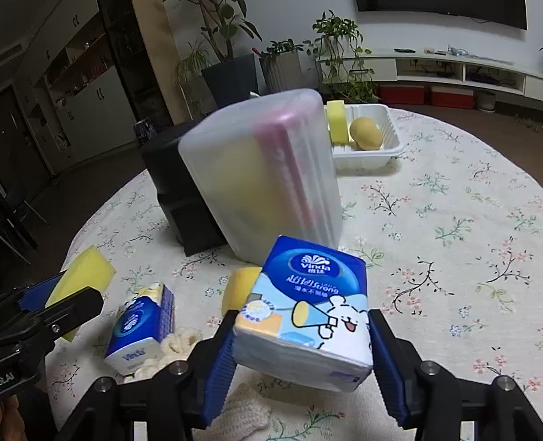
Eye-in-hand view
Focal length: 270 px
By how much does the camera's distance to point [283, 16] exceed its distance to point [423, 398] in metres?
About 1.56m further away.
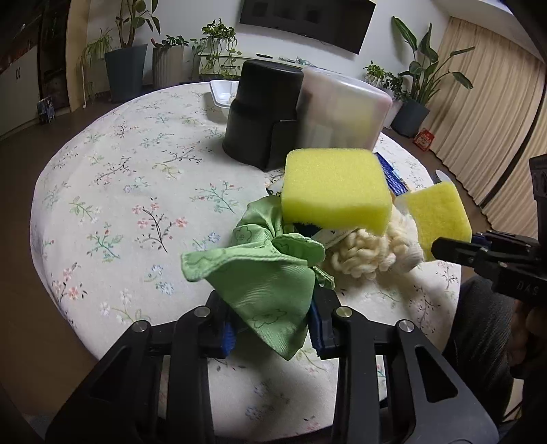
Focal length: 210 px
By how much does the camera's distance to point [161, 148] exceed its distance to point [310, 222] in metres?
About 0.11m further away.
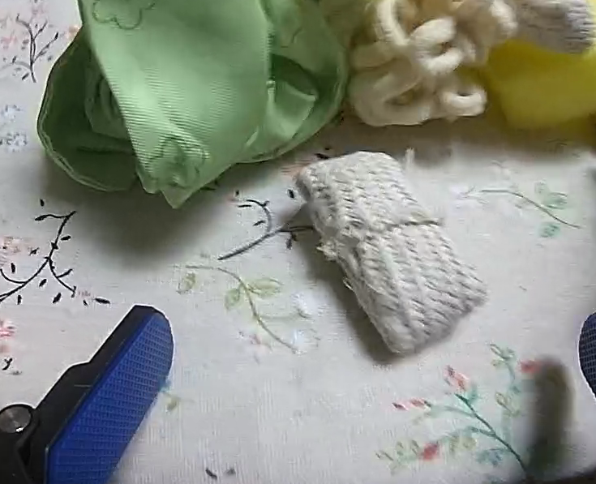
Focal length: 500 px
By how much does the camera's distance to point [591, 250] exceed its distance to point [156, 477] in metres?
About 0.03m further away.
